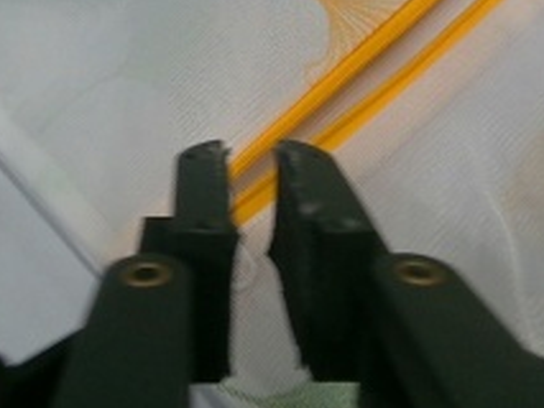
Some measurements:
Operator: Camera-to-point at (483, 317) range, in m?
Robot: 0.068 m
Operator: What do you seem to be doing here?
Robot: I seem to be handling a pale fabric item along its edging strips, perhaps to open or close it.
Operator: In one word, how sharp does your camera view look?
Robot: Blurry
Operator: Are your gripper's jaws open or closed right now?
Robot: Slightly open
